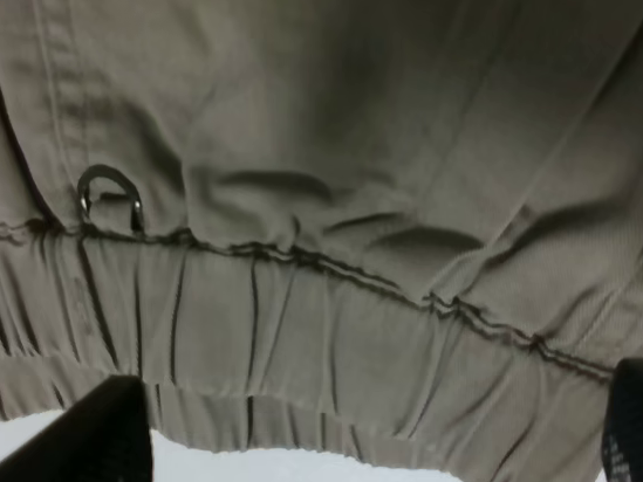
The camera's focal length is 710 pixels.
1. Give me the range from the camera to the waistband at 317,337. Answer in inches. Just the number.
7.1
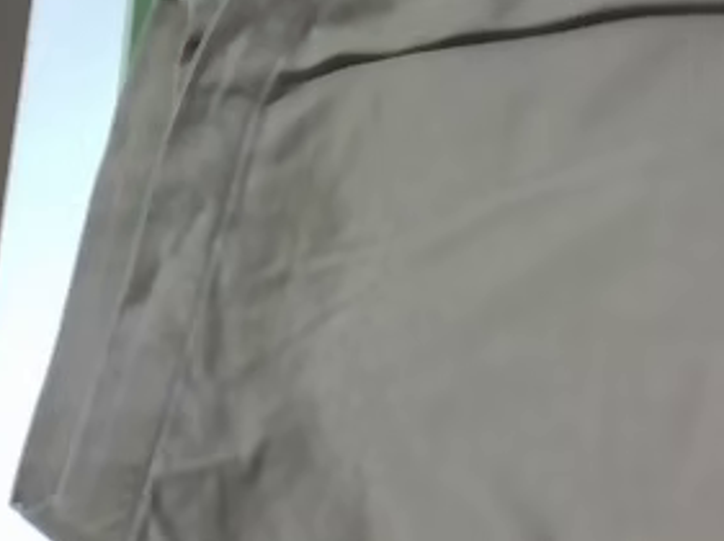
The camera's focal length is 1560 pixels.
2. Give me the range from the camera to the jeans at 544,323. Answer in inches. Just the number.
16.0
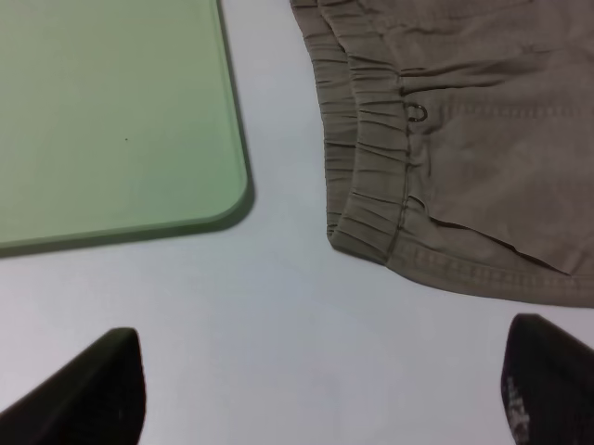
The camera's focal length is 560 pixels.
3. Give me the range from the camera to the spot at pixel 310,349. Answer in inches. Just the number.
13.9
